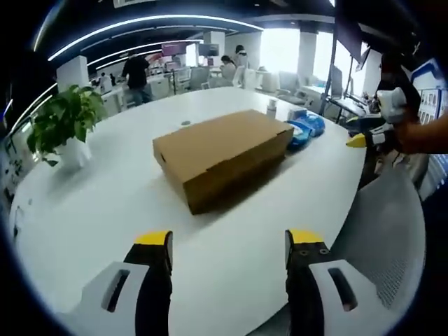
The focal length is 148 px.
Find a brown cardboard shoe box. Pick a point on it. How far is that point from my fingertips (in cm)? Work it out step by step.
Where the fingertips would meet: at (226, 223), depth ≈ 12.4 cm
Brown cardboard shoe box: at (221, 157), depth ≈ 23.6 cm
Forward = object depth - fingertip depth = 23.6 - 12.4 = 11.2 cm
Right of the fingertips ≈ -1.0 cm
Down from the fingertips ≈ -6.5 cm
Distance = √(forward² + right² + down²) = √(11.2² + (-1.0)² + (-6.5)²) = 13.0 cm
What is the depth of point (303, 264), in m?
0.061
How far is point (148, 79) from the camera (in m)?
2.583
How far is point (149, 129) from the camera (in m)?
0.526
